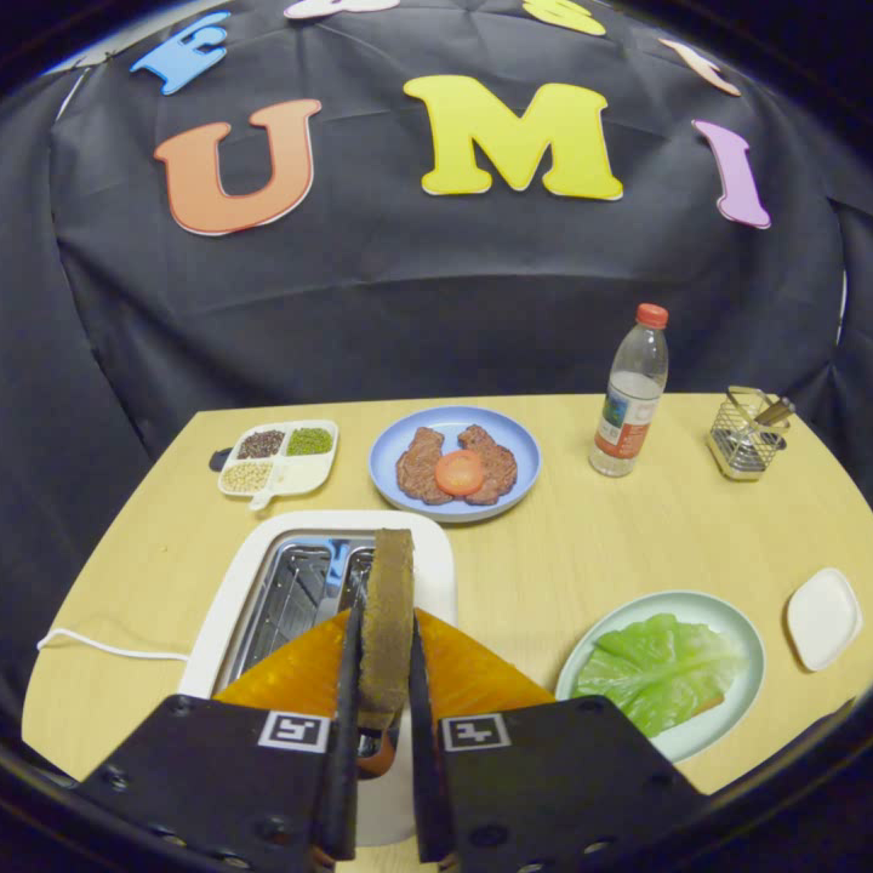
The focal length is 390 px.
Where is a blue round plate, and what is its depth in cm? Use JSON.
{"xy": [448, 420], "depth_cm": 54.7}
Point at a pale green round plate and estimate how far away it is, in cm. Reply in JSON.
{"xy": [696, 608], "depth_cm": 23.7}
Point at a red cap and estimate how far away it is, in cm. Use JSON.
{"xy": [652, 317], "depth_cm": 30.5}
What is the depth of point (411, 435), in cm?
53.0
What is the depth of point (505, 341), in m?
0.674
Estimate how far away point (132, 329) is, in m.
0.637
